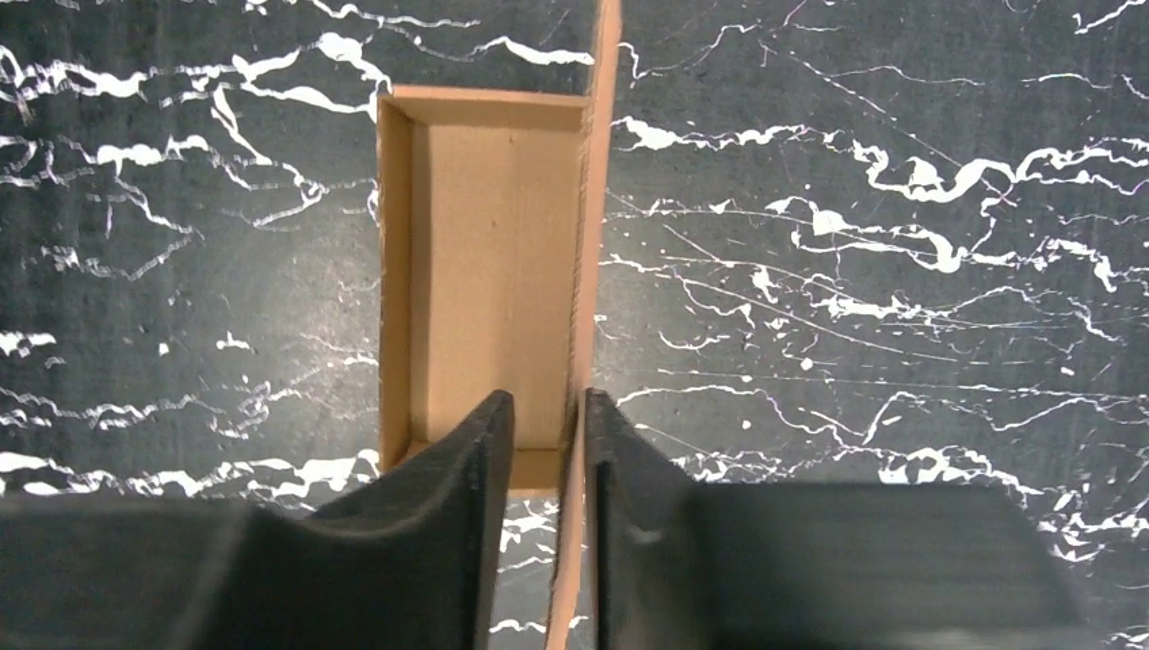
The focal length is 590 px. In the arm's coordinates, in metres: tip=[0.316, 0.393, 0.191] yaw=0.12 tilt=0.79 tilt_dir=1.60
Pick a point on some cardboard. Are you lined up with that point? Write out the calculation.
Cardboard: at (492, 155)
Going straight down, the gripper lands at: (529, 335)
Gap right in the image ≈ -0.018 m
Gap up in the image ≈ 0.094 m
Image right, in the arm's axes = (cos(yaw), sin(yaw)) = (cos(0.12), sin(0.12)) = (0.993, 0.120)
Image up, in the arm's axes = (-sin(yaw), cos(yaw)) = (-0.120, 0.993)
Move = gap right × image right + gap up × image up = -0.018 × (0.993, 0.120) + 0.094 × (-0.120, 0.993) = (-0.029, 0.091) m
New position = tip + move = (0.316, 0.393) + (-0.029, 0.091) = (0.287, 0.484) m
Length of the move = √((-0.029)² + 0.091²) = 0.096 m
Lined up (within 0.02 m)? 0.096 ≥ 0.02, so no
